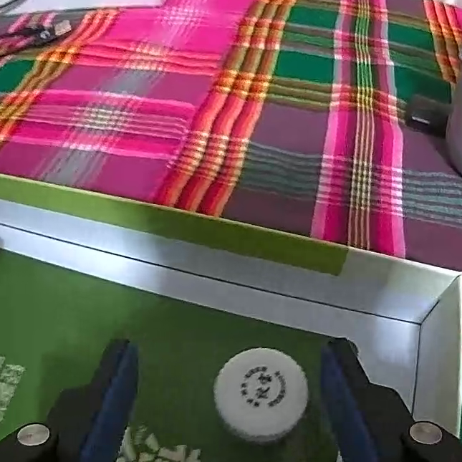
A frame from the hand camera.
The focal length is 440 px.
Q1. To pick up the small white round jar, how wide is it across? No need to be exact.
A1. 27 millimeters.

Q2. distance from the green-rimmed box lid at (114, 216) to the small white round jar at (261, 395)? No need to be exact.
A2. 77 millimeters.

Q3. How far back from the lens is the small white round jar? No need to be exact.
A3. 117 millimeters.

